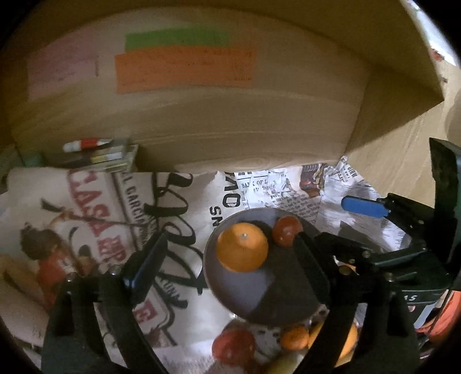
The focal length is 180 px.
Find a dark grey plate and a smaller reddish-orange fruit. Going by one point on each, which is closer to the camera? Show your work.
Dark grey plate: pixel (259, 299), depth ≈ 19.1 cm
Smaller reddish-orange fruit: pixel (287, 234), depth ≈ 23.8 cm
Compare the depths: 19.1 < 23.8
Closer to the camera: dark grey plate
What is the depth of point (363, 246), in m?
0.098
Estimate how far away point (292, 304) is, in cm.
18.3
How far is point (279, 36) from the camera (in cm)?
19.8
